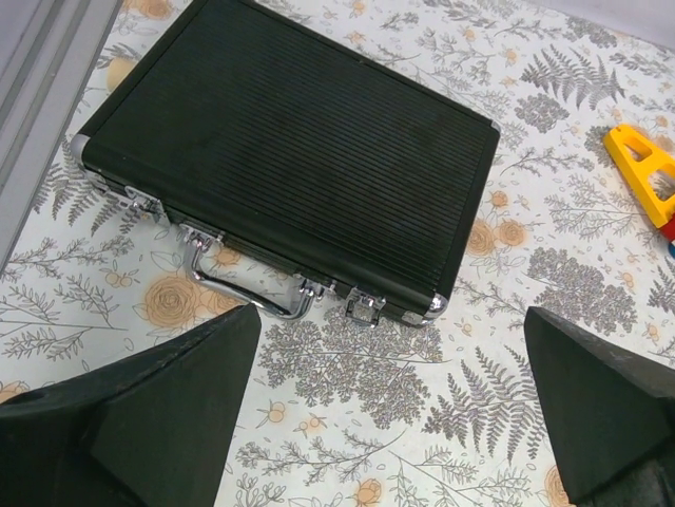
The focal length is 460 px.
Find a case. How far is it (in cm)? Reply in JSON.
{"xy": [258, 137], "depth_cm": 35.3}
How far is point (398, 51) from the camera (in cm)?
51.2
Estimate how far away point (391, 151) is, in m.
0.38
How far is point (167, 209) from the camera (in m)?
0.34
